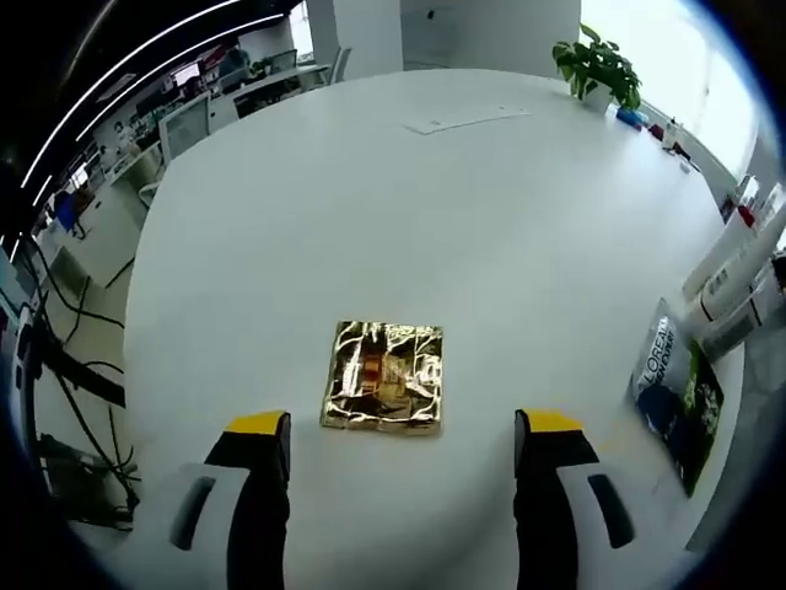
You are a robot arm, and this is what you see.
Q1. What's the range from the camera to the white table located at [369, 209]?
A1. 21.7 centimeters.

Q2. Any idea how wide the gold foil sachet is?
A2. 6.3 centimeters.

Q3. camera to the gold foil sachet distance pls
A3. 13.2 centimeters.

